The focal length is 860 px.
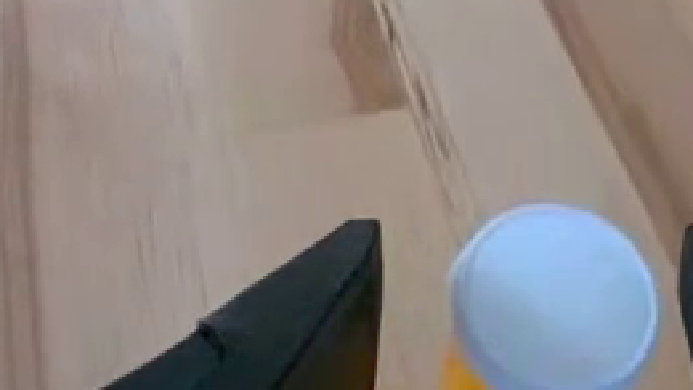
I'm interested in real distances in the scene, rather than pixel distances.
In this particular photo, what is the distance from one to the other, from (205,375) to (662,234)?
0.142m

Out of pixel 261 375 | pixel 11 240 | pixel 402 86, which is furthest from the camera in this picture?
pixel 402 86

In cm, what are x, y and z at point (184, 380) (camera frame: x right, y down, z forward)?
(-1.2, 1.4, 6.8)

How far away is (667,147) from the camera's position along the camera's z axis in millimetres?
199

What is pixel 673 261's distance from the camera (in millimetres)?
182

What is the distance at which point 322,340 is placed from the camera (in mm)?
75

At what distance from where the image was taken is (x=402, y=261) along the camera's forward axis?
18.1 centimetres

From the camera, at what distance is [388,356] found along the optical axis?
17.0cm

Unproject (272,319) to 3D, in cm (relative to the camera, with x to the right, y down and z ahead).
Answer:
(-0.6, 1.1, 7.9)

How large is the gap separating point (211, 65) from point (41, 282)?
0.206ft

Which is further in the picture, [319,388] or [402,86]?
[402,86]

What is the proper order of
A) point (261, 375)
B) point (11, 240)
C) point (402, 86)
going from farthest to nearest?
1. point (402, 86)
2. point (11, 240)
3. point (261, 375)

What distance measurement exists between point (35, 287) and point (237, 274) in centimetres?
3.8

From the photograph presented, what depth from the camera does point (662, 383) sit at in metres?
0.168

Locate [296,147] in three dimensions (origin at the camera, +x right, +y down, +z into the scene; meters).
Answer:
(-0.011, -0.011, 0.196)

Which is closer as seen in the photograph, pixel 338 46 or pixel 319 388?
pixel 319 388

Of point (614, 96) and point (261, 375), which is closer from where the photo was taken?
point (261, 375)

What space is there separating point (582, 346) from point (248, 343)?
0.046 metres

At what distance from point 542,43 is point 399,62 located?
3.8cm

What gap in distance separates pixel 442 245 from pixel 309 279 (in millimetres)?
99

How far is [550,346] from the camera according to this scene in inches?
4.03

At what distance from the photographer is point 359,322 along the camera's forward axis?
8.9 cm

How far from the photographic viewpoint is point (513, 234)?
11.0cm
